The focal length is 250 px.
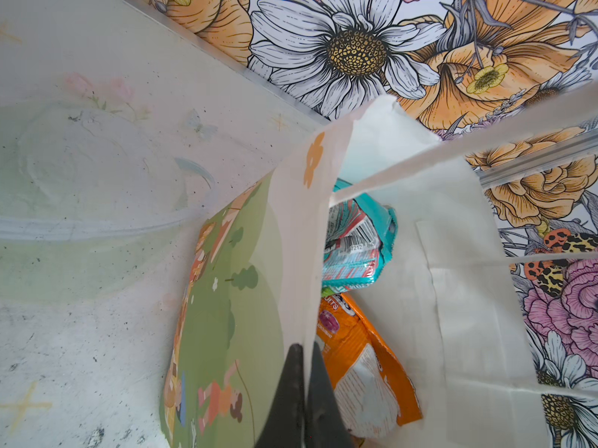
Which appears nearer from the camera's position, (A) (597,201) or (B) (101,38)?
(B) (101,38)

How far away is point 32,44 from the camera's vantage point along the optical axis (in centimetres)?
26.4

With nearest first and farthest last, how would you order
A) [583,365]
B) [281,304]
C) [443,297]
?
[281,304], [443,297], [583,365]

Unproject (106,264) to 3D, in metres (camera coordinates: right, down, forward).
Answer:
(-0.193, 0.038, 0.258)

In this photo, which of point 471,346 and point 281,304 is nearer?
point 281,304

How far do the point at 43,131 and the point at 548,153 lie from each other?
0.963 meters

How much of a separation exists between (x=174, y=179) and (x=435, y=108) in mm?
524

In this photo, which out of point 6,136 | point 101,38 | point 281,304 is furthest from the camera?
point 101,38

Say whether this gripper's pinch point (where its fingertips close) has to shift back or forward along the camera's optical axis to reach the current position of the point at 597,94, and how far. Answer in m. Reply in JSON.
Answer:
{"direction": "back", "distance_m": 0.030}

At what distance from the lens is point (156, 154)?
1.025 feet

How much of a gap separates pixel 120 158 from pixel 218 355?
25.0 cm

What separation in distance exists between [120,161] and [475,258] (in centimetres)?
35.9

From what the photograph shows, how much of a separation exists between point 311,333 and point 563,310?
0.778 metres

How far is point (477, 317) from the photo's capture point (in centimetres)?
18.1

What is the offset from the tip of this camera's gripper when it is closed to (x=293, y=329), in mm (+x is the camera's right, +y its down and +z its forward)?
(-4, -10, 2)

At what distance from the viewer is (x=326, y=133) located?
11.5 centimetres

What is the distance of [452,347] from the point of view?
0.620ft

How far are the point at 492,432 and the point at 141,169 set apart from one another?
382 mm

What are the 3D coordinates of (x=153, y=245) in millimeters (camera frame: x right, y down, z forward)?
(-163, 22, 287)

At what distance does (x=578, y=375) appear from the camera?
529mm

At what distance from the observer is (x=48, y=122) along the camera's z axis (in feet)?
0.845

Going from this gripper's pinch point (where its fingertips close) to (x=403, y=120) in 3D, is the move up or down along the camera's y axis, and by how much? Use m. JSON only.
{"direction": "up", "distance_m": 0.099}

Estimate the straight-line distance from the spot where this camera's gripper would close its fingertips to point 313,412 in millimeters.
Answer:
31

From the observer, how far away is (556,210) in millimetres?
605

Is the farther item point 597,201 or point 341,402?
point 597,201

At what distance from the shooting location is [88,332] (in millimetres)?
240

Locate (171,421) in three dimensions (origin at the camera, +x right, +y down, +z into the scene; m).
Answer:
(-0.103, 0.150, 0.212)
